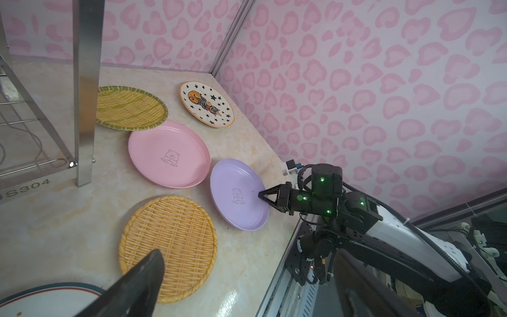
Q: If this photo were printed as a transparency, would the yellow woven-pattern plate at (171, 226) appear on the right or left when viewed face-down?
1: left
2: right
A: 2
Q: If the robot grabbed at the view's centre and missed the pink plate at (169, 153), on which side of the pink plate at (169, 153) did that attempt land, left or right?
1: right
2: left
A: 1
